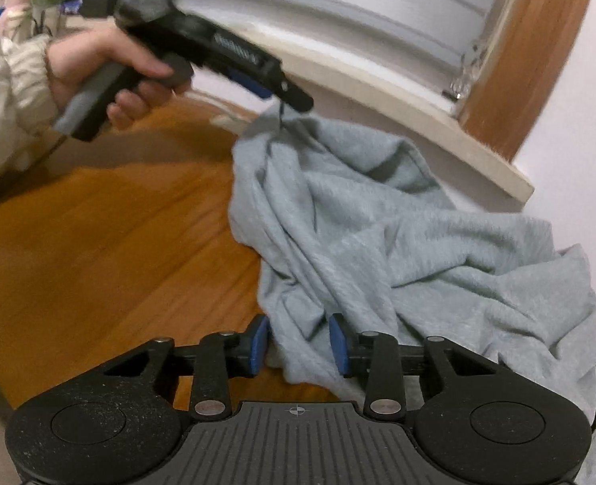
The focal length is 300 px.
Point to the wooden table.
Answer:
(112, 254)

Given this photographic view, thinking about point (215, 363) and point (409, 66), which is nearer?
point (215, 363)

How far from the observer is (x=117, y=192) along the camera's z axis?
204 millimetres

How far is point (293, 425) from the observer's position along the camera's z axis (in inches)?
2.02

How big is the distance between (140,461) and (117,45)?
0.23m

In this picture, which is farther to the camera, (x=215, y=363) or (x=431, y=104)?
(x=431, y=104)

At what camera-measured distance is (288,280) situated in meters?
0.18

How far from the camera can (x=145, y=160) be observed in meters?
0.25

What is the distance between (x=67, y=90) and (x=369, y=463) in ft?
0.87

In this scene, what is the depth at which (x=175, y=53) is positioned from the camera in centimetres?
17.1

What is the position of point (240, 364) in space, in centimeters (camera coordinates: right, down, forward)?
(-1.9, 3.9, 8.9)

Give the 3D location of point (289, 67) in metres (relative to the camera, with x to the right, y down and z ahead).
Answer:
(-0.010, -0.219, 0.325)

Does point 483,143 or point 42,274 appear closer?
point 42,274

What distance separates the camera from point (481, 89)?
26.9 cm

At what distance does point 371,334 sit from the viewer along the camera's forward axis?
9.7 cm

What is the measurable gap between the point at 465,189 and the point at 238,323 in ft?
1.10

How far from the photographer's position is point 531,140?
0.886 feet

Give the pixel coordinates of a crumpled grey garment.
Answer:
(392, 230)

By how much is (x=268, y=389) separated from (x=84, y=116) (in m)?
0.22
